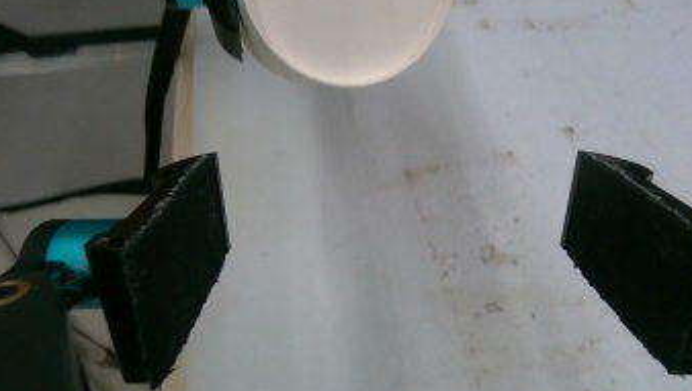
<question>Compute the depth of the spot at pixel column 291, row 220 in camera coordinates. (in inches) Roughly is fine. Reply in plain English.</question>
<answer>Seen from the camera, the spot at pixel column 291, row 220 lies at a depth of 11 inches.</answer>
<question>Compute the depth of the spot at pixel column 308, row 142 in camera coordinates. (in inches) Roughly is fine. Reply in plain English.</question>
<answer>Seen from the camera, the spot at pixel column 308, row 142 lies at a depth of 12 inches.</answer>
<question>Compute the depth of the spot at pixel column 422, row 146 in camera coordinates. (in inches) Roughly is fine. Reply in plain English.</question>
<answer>Seen from the camera, the spot at pixel column 422, row 146 lies at a depth of 12 inches.</answer>
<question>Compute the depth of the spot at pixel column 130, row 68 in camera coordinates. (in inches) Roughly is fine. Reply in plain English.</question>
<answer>Seen from the camera, the spot at pixel column 130, row 68 lies at a depth of 59 inches.</answer>
